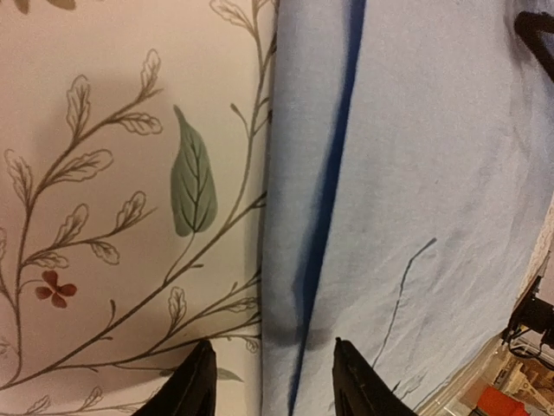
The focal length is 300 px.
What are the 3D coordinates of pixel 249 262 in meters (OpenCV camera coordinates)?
(-0.008, 0.019, 0.093)

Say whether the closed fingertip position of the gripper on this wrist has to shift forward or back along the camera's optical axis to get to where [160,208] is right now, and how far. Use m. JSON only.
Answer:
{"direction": "back", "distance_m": 0.018}

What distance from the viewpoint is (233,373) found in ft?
0.337

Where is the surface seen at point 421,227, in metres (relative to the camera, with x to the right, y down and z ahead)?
(0.069, 0.011, 0.126)

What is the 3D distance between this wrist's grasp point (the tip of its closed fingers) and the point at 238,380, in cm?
2.7

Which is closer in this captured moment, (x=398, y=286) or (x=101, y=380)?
(x=101, y=380)

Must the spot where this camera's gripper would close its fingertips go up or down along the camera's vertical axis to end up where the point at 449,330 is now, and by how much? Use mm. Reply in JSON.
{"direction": "down", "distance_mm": 49}

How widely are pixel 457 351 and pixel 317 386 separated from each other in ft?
0.662

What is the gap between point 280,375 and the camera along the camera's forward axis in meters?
0.112

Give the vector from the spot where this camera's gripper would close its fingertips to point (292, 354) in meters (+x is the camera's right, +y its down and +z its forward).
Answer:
(0.007, 0.010, 0.017)

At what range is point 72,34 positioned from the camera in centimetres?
5.2

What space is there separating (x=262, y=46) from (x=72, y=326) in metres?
0.100

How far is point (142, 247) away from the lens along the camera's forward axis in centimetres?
7.5

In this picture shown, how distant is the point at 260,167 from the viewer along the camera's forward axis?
0.284 ft

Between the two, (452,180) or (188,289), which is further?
(452,180)

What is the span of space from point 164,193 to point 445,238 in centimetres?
14.1

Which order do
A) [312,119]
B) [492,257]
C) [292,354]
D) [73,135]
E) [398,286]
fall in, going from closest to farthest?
[73,135] < [312,119] < [292,354] < [398,286] < [492,257]

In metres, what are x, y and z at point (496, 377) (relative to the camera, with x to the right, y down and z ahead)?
(0.703, 0.548, 0.638)

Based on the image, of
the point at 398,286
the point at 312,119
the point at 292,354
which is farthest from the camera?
the point at 398,286

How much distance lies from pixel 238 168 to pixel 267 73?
29 mm

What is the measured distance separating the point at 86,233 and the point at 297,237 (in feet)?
0.208

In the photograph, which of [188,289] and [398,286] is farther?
[398,286]

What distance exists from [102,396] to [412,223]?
144 mm

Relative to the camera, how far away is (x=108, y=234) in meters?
0.070

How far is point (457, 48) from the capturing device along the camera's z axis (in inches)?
4.36

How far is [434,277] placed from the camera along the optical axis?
14.8cm

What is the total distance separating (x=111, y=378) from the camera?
79mm
